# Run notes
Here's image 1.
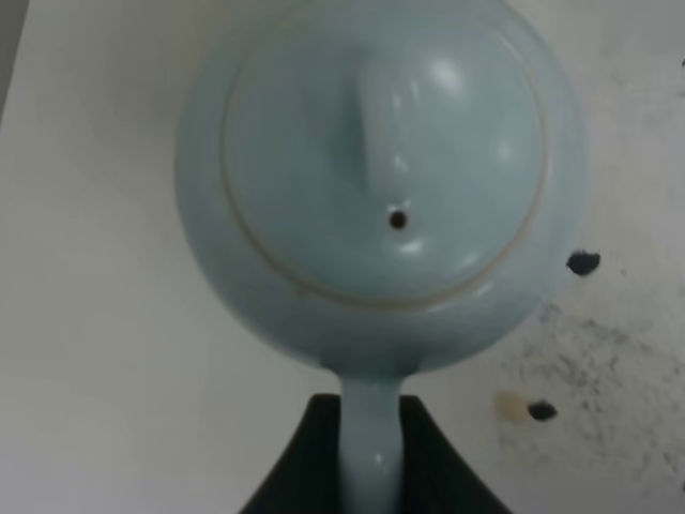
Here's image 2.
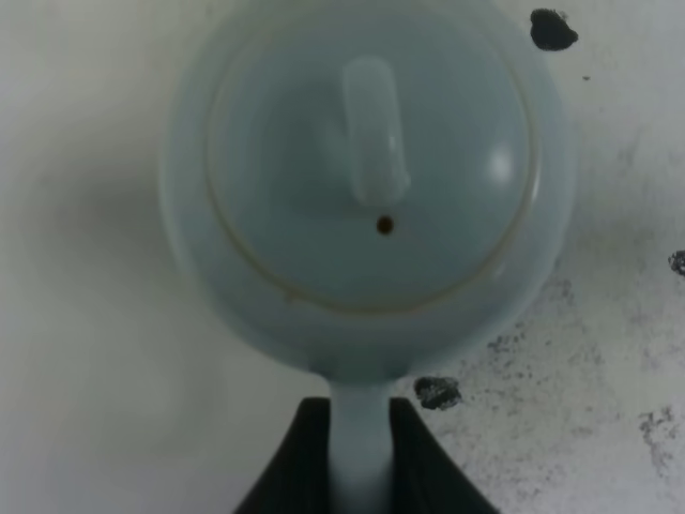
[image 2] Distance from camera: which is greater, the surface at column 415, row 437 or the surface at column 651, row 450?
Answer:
the surface at column 651, row 450
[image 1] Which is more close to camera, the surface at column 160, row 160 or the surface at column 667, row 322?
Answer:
the surface at column 667, row 322
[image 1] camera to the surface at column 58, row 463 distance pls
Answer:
0.348 m
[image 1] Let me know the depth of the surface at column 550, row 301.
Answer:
0.258 m
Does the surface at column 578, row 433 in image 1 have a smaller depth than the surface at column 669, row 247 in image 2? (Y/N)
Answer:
N
